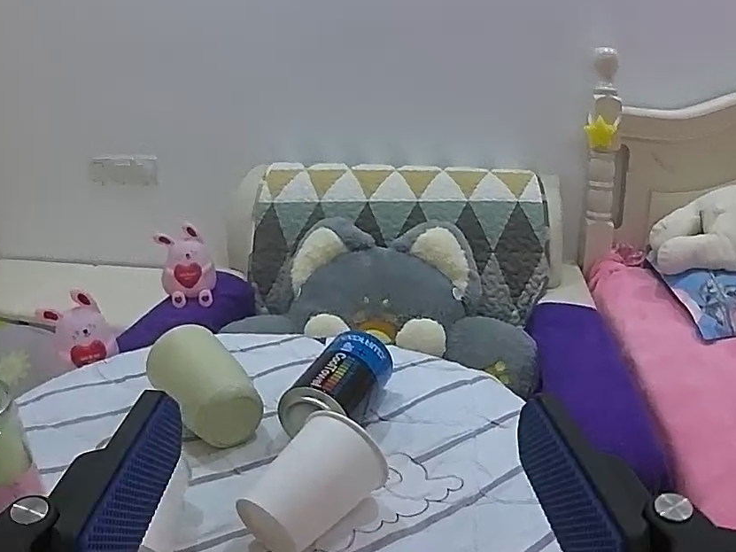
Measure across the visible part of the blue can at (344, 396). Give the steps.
Physical span ≈ 6.2 cm
Edge pixels: (311, 365), (365, 416)
Apparent span = sqrt((365 - 311)^2 + (416 - 365)^2) = 74 px
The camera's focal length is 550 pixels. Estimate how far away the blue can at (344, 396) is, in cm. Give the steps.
Distance = focal length * physical span / apparent span = 550 * 6.2 / 74 = 46.1 cm
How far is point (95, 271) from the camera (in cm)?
159.8
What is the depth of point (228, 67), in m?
1.331
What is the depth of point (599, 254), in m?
1.223
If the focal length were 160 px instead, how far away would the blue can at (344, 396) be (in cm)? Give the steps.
Distance = focal length * physical span / apparent span = 160 * 6.2 / 74 = 13.4 cm
